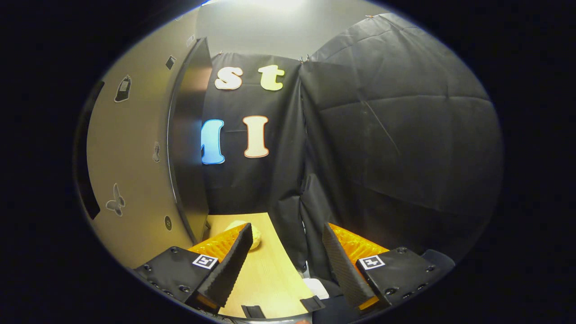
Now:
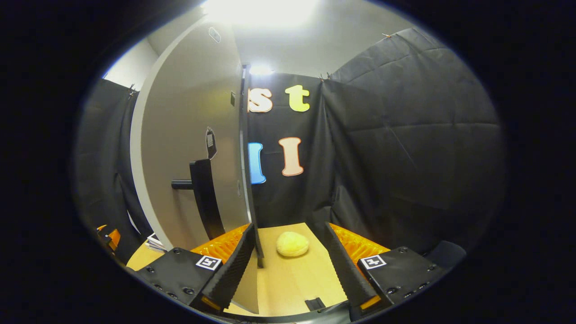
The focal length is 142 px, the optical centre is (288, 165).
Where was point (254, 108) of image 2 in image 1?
[221, 85]
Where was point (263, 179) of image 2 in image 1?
[221, 159]
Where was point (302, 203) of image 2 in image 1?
[266, 190]
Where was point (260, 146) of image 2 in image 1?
[221, 123]
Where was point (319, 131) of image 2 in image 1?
[290, 111]
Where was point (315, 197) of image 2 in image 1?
[281, 184]
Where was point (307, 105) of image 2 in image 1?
[280, 84]
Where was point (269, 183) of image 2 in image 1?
[229, 165]
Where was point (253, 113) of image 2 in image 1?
[219, 90]
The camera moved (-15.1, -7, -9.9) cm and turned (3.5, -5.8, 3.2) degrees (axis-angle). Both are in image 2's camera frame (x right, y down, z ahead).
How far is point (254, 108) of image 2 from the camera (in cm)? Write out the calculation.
Match in image 1: (221, 85)
Lens distortion: too large to triangulate
Estimated depth ≈ 90.1 cm
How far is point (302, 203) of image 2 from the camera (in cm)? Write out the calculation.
Match in image 1: (266, 190)
Lens distortion: too large to triangulate
Estimated depth ≈ 106.4 cm
